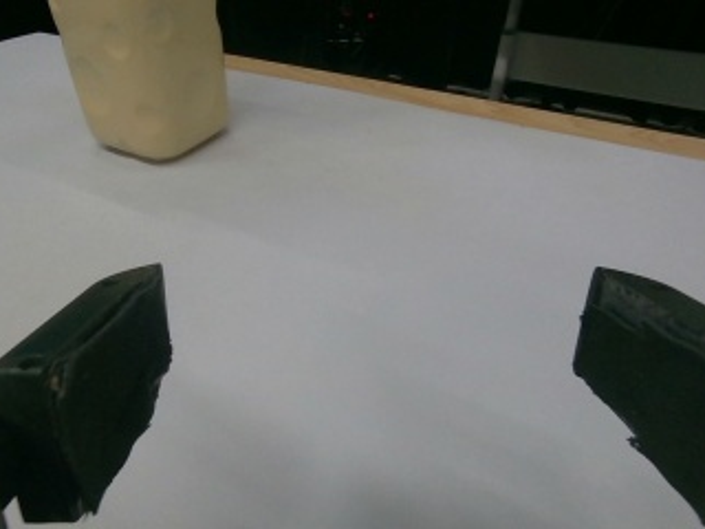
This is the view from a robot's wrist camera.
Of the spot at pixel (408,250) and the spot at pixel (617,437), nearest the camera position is the spot at pixel (617,437).
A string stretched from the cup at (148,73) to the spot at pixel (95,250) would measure 114 mm.
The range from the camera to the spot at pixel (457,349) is 209 mm.
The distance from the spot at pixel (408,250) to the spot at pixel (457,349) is 70 mm.
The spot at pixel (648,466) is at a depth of 172 mm.
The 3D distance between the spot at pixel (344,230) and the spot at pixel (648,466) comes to 172 mm.
